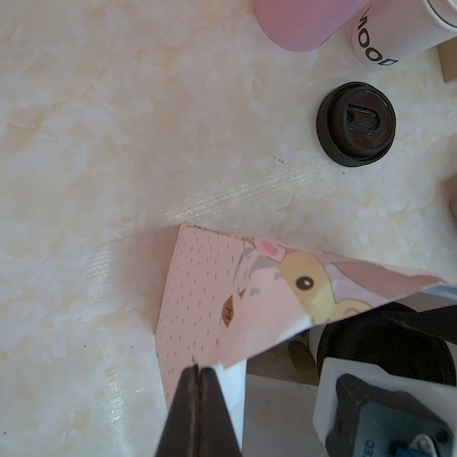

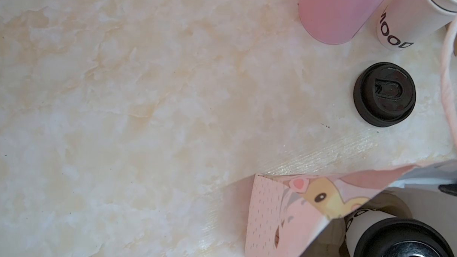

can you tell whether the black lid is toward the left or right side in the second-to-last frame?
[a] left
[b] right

[b]

